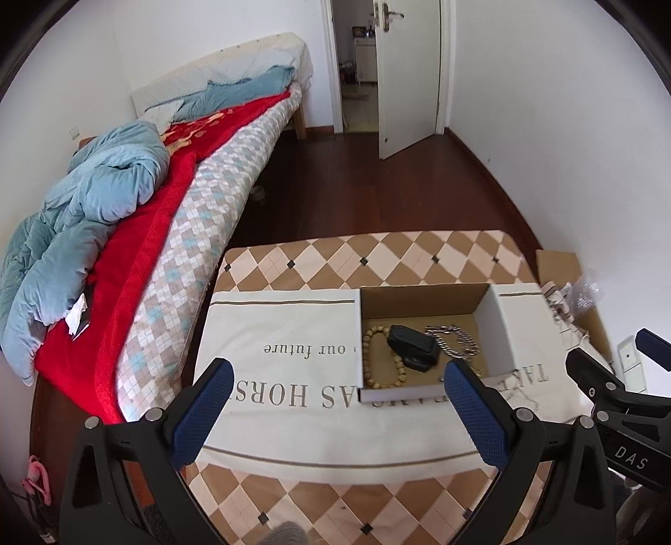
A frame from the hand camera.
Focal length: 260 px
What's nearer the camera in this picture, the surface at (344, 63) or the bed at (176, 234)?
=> bed at (176, 234)
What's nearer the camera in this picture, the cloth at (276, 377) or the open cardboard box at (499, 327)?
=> open cardboard box
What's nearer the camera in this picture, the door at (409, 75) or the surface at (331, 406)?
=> surface at (331, 406)
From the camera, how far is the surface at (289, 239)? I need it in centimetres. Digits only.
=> 113.1
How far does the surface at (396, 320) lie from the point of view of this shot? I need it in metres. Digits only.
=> 0.350
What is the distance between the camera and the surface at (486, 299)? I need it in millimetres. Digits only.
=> 304
